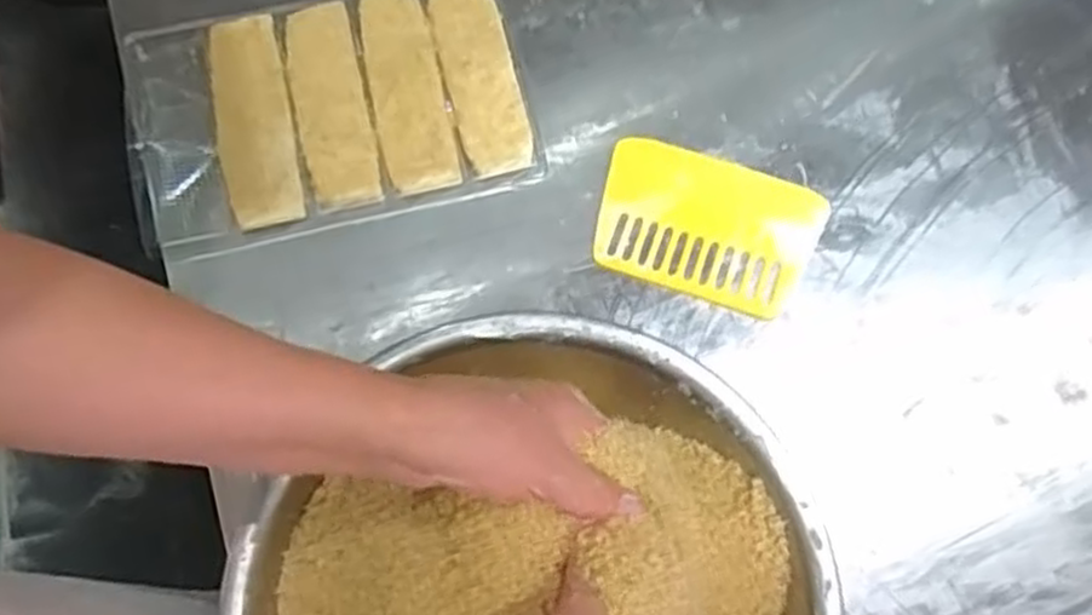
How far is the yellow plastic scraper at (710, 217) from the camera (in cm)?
66.8
